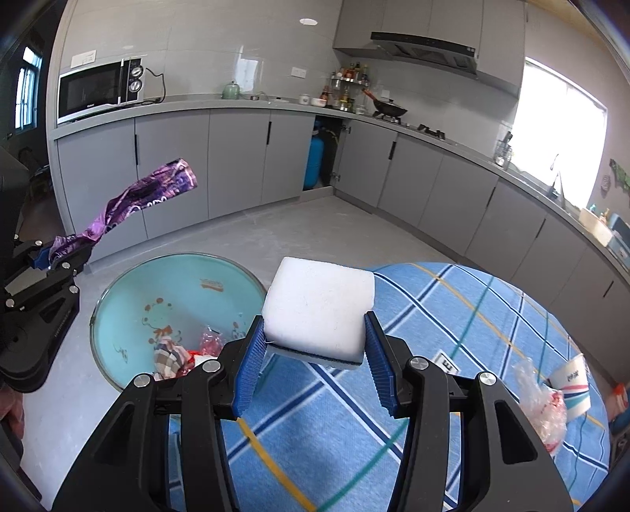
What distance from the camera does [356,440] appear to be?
147 mm

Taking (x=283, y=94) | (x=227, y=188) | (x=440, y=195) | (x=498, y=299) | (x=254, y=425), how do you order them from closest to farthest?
1. (x=254, y=425)
2. (x=498, y=299)
3. (x=227, y=188)
4. (x=440, y=195)
5. (x=283, y=94)

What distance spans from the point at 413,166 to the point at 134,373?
1933mm

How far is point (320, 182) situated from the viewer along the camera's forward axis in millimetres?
2195

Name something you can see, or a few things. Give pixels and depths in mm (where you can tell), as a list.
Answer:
- white sponge (319, 307): 121 mm
- crinkled plastic bag (541, 410)
- paper cup (571, 384)
- teal bin (130, 299): 272 mm
- table (453, 315): 285 mm

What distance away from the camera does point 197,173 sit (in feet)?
3.823

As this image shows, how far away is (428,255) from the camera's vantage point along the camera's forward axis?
1680mm

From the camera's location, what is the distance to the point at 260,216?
1704 millimetres

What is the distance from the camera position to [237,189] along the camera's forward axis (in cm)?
143.4

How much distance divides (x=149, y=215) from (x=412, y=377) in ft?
4.491

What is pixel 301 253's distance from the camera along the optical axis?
1.430 metres

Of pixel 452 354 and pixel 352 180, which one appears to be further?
pixel 352 180

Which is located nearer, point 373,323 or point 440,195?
point 373,323

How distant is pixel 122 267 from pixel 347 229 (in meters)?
1.512

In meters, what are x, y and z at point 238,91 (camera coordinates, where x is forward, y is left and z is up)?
(1.440, 0.545, 1.245)

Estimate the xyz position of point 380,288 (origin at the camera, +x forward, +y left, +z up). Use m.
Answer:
(0.304, -0.088, -0.039)

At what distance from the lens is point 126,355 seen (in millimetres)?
244

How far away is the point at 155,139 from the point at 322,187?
1516 millimetres
